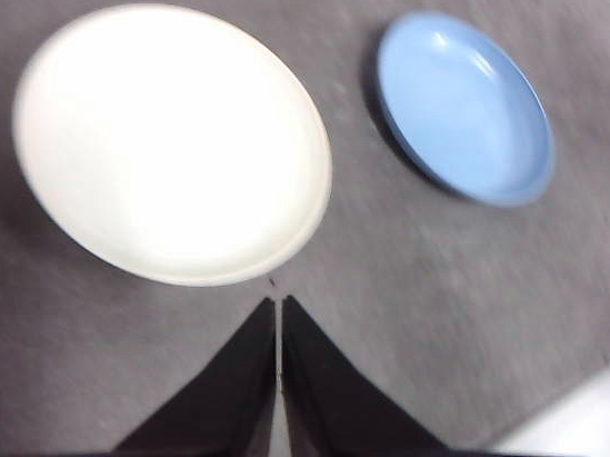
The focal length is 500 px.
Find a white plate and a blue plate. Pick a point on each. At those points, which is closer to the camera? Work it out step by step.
White plate: pixel (171, 142), depth ≈ 34.5 cm
Blue plate: pixel (465, 115), depth ≈ 49.4 cm
Comparison: 34.5 < 49.4
Closer: white plate
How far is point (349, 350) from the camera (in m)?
0.343
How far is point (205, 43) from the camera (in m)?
0.374
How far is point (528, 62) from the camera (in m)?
0.587
